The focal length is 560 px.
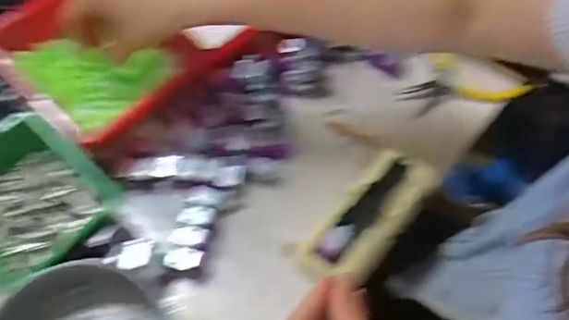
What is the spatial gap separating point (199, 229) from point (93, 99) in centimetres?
18.0

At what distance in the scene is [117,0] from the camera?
1.565 ft

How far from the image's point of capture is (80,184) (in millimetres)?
484

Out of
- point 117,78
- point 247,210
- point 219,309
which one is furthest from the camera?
point 117,78

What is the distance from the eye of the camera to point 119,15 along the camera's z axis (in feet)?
1.623

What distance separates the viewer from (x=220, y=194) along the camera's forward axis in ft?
1.631

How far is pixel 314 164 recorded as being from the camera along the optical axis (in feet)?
1.706

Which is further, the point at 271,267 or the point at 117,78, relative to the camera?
the point at 117,78

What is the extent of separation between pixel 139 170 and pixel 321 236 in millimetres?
185

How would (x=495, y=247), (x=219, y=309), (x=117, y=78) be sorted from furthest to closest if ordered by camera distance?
(x=117, y=78)
(x=219, y=309)
(x=495, y=247)

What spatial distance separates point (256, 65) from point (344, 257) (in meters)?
0.220

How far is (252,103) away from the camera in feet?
1.814

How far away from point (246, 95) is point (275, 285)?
0.193 meters

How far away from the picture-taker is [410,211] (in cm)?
47.5

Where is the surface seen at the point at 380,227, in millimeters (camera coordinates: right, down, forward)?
(79, 55, 458)

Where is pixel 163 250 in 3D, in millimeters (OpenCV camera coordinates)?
(-99, 74, 458)

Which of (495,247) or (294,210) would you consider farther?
(294,210)

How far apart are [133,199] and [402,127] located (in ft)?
0.867

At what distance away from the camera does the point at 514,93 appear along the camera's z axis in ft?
1.839

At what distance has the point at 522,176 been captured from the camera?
3.100ft

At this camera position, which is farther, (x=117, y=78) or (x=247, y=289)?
(x=117, y=78)

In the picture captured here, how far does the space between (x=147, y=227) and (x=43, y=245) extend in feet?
0.271

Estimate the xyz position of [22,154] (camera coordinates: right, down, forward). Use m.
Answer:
(-0.229, -0.004, 0.487)
